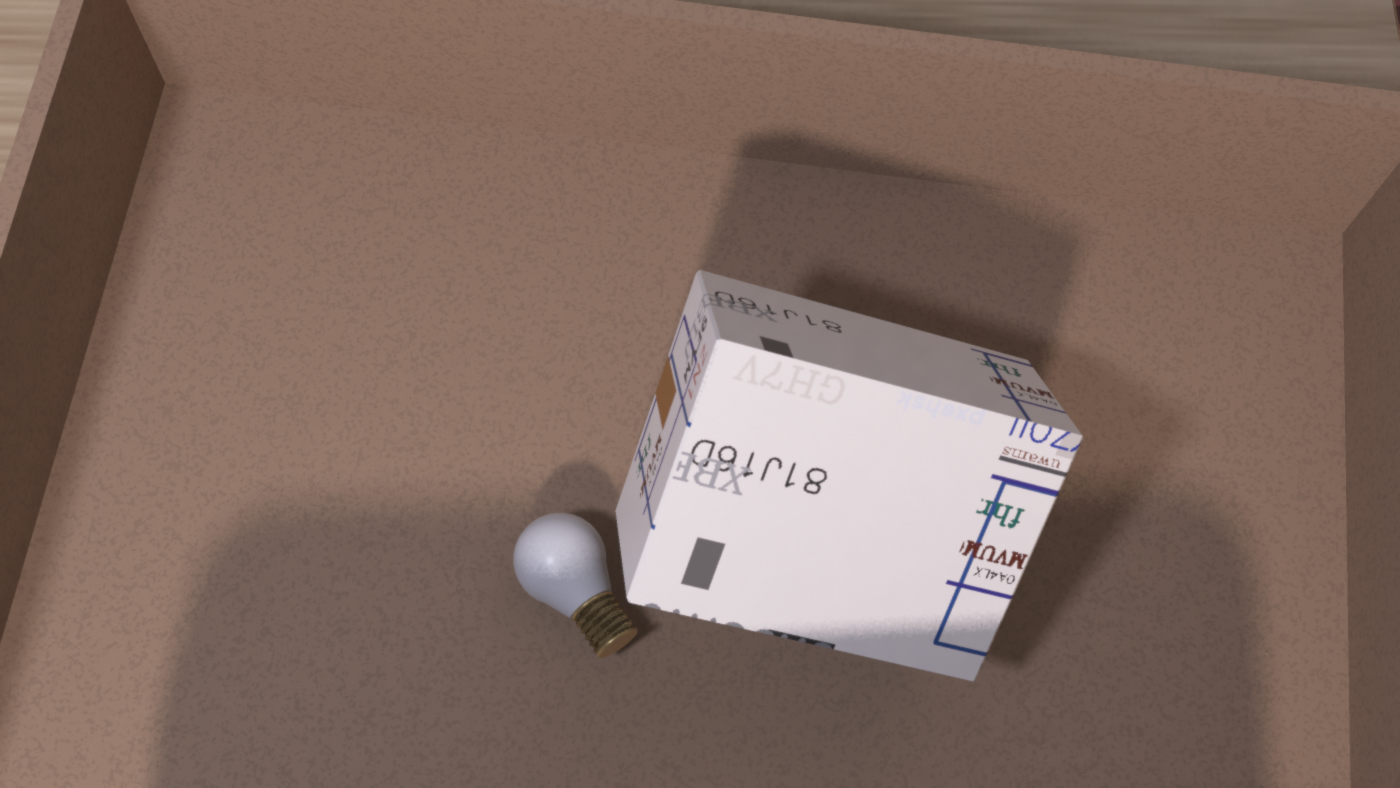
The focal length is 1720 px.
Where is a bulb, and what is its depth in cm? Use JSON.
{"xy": [572, 578], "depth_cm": 48.1}
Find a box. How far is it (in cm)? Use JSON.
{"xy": [839, 479], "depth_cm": 43.3}
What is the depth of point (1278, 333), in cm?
54.2
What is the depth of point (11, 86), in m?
0.57
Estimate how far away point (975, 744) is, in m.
0.49
